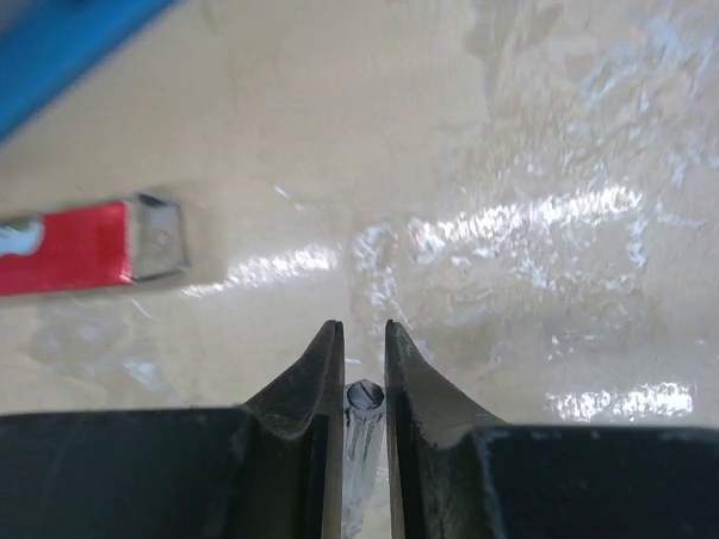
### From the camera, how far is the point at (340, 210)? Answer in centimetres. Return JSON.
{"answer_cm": 25.0}

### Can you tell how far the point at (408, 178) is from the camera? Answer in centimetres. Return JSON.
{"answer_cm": 24.1}

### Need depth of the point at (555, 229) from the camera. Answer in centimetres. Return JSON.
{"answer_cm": 22.1}

